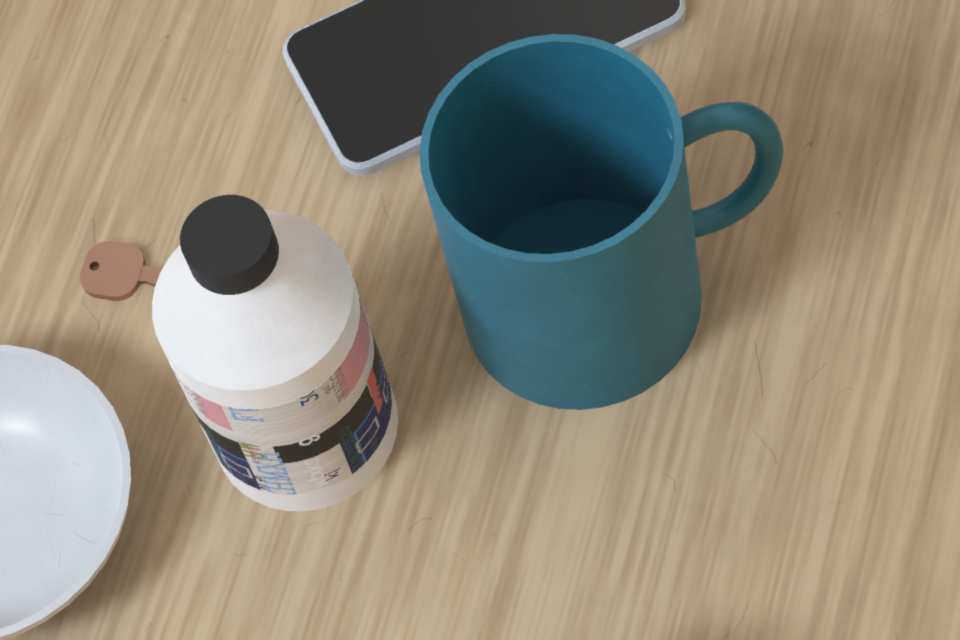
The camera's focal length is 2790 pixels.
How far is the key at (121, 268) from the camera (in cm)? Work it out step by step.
True size ≈ 2.4 cm
Edges: (111, 300), (130, 244)
Size in pixels = √((130 − 111)² + (300 − 244)²) = 59 px
Depth = focal length × true size ÷ size in pixels = 2790 × 2.4 ÷ 59 = 113.5 cm
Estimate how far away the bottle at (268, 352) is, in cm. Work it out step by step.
True size ≈ 6.7 cm
Edges: (185, 393), (363, 307)
Size in pixels = √((363 − 185)² + (393 − 307)²) = 198 px
Depth = focal length × true size ÷ size in pixels = 2790 × 6.7 ÷ 198 = 94.4 cm
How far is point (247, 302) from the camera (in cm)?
90.5
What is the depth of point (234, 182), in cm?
107.4
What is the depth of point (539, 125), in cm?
99.8
